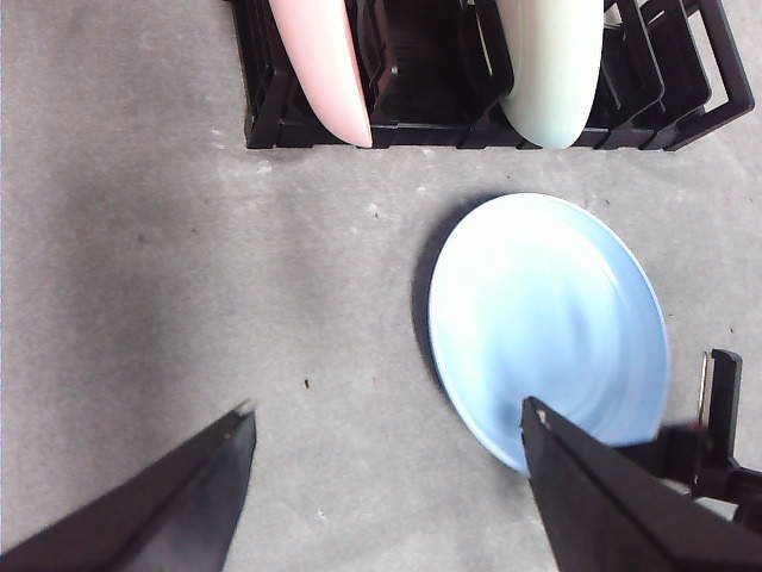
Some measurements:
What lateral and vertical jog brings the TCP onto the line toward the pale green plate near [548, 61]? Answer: 8.3 centimetres to the right, 8.2 centimetres up
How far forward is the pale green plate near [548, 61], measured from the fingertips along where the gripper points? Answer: Approx. 20.7 centimetres
